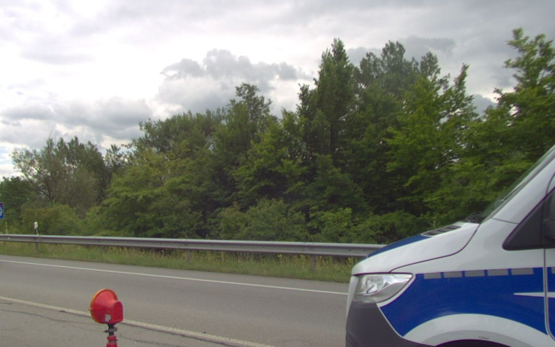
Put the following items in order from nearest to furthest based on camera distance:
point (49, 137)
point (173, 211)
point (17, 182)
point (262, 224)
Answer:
point (262, 224) < point (173, 211) < point (17, 182) < point (49, 137)

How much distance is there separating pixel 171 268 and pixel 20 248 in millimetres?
11158

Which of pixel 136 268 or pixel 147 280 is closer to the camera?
pixel 147 280

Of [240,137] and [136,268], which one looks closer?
[136,268]

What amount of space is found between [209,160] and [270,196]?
4.19 meters

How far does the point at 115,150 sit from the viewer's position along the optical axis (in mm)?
76955

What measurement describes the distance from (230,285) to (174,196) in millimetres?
12262

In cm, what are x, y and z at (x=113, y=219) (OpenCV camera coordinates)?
(-828, 222, 2269)

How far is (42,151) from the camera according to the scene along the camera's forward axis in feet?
155

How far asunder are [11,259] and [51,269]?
4.25 meters

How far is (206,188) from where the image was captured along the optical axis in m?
21.5

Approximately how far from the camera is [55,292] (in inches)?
343

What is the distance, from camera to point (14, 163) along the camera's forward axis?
48180 mm

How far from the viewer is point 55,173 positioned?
156ft

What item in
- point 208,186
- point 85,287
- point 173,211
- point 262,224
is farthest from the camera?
point 208,186

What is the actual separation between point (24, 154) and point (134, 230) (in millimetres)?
35269

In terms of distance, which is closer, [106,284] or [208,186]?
[106,284]

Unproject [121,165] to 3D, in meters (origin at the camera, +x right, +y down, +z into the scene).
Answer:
(-26.17, -1.42, 75.89)

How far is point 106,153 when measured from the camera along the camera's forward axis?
75689mm

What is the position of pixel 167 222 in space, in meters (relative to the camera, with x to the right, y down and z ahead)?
(-4.55, 1.94, 18.95)

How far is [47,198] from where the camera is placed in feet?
160

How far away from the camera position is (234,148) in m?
21.6

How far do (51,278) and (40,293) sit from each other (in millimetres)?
2188
